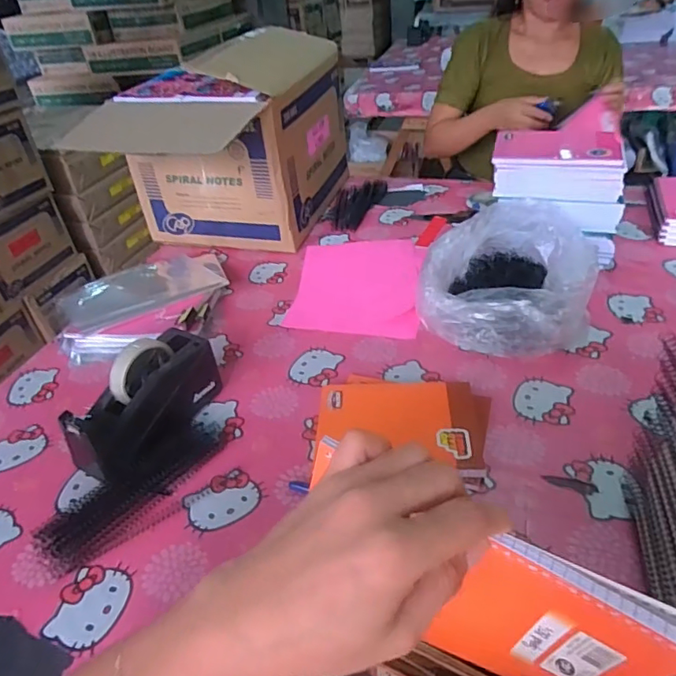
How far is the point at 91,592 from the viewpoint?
54.3 cm

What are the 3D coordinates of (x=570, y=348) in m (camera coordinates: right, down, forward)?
(0.336, 0.015, 0.770)

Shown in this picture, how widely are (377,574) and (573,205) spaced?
85.4 centimetres

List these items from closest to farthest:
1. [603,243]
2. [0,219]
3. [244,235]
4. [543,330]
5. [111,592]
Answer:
1. [111,592]
2. [543,330]
3. [603,243]
4. [244,235]
5. [0,219]

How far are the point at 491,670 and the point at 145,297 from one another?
96.6 cm

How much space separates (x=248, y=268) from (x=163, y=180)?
0.258 metres

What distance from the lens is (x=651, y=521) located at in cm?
50.3

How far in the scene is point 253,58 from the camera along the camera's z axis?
108.3cm

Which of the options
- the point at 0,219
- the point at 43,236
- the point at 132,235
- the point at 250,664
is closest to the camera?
the point at 250,664

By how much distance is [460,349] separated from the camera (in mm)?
800

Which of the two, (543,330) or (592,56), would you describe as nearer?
(543,330)

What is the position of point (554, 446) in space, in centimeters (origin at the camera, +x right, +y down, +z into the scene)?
(26.0, 13.0, 64.1)

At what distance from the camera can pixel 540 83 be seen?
4.235 feet

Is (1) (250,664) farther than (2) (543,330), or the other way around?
(2) (543,330)

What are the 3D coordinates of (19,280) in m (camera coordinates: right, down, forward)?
(-1.274, -0.232, 2.129)

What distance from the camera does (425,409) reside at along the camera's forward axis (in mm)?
678

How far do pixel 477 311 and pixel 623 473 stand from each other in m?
0.275

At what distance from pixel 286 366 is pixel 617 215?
1.998 feet

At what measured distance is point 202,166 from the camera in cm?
104.4

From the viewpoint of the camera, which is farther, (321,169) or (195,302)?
(321,169)

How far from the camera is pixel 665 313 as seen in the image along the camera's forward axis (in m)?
0.831

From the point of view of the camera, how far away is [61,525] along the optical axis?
596mm

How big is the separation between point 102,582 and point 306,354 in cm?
40.8
